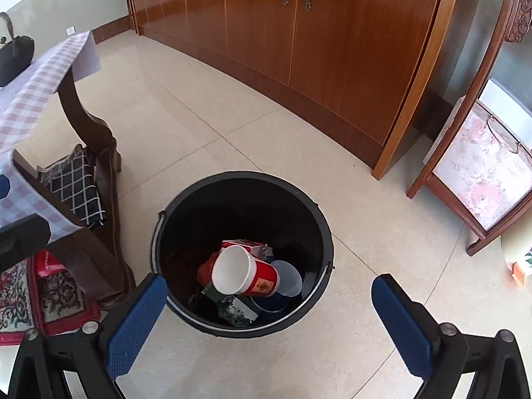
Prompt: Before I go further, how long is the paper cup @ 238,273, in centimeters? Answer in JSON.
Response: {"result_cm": 9.5}

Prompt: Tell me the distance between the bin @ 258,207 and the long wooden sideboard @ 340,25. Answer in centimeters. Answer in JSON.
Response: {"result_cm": 51.0}

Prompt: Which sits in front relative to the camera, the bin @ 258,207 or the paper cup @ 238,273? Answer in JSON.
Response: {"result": "paper cup"}

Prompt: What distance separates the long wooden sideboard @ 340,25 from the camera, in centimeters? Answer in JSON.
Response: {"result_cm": 48.6}

